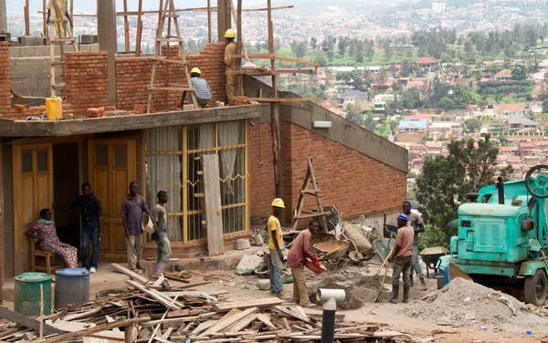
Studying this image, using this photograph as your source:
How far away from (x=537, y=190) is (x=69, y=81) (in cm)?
841

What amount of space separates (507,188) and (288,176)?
18.3ft

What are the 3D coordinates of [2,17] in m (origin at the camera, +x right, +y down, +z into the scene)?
(-5.95, -3.37, 22.48)

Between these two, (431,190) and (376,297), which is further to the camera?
(431,190)

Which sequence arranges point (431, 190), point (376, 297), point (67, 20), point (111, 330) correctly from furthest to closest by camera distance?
point (431, 190)
point (67, 20)
point (376, 297)
point (111, 330)

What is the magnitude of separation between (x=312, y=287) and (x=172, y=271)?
291 cm

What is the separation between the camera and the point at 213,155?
19484 millimetres

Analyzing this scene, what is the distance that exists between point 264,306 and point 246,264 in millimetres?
4266

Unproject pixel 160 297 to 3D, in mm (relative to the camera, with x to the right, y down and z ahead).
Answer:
(-1659, 1845, 14984)

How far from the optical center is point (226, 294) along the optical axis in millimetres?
16703

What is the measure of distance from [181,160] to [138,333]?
5893 millimetres

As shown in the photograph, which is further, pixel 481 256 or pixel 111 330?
pixel 481 256

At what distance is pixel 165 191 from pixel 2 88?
3.75m

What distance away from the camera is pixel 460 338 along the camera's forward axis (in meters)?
14.7

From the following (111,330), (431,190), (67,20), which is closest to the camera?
(111,330)

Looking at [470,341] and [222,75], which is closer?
[470,341]

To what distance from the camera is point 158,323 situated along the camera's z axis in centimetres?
1412

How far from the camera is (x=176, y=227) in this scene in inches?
763

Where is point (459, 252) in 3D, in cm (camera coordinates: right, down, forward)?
(317, 138, 1750)

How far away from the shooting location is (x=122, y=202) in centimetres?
1795

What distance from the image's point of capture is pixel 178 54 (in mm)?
20891

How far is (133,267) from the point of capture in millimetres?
18188

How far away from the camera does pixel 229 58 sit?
21.1 meters
